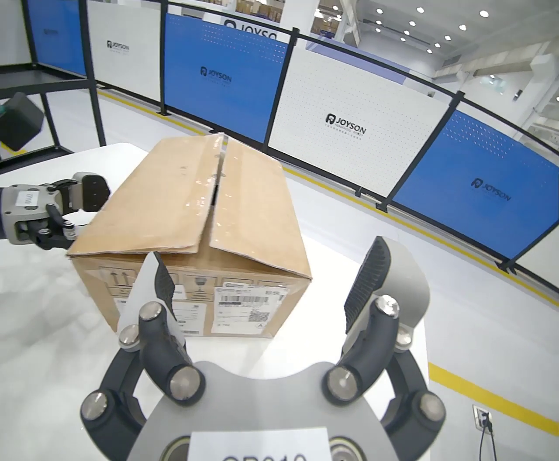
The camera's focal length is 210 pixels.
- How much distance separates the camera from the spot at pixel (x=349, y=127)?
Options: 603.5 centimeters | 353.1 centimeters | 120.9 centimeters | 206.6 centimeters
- 206.6 centimeters
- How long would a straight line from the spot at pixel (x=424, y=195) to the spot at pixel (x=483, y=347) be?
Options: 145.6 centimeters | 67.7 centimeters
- 145.6 centimeters
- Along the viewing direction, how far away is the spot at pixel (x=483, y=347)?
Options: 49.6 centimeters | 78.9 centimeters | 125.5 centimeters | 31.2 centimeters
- 125.5 centimeters
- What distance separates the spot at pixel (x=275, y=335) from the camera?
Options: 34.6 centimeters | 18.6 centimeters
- 34.6 centimeters
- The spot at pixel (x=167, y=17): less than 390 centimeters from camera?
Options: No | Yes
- Yes
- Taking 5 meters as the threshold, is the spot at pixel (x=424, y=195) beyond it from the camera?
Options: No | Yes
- No
